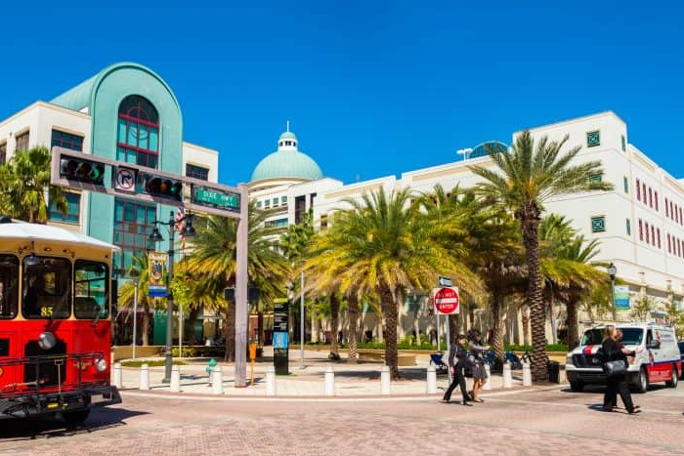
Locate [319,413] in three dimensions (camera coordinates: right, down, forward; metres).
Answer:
(-0.51, 4.13, 13.70)

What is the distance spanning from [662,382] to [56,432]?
19193mm

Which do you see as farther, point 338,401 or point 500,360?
point 500,360

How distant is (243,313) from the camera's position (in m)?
19.3

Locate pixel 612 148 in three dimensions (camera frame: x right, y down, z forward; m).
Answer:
(22.26, -6.45, 55.17)

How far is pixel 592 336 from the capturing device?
69.4 ft

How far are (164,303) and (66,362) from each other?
116 feet

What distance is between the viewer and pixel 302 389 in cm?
1986

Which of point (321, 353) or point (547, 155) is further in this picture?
point (321, 353)

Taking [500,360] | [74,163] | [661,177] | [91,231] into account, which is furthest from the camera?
[661,177]

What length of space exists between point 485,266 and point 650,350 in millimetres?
9753

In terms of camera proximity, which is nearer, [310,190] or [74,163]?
[74,163]

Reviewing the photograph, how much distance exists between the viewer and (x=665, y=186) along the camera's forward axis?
69.2 m

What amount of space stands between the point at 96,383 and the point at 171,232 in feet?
53.6

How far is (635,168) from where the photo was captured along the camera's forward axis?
197 ft

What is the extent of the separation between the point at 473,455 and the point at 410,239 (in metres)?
15.3

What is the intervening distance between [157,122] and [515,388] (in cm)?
4440

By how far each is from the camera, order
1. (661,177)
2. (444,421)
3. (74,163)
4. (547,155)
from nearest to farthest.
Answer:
1. (444,421)
2. (74,163)
3. (547,155)
4. (661,177)

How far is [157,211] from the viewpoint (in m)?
54.4

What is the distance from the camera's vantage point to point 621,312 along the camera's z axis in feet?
180

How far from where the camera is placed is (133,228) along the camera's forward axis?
5201 cm

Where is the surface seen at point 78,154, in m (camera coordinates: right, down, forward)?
(-6.55, -1.83, 15.18)

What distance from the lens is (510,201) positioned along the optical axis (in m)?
24.6
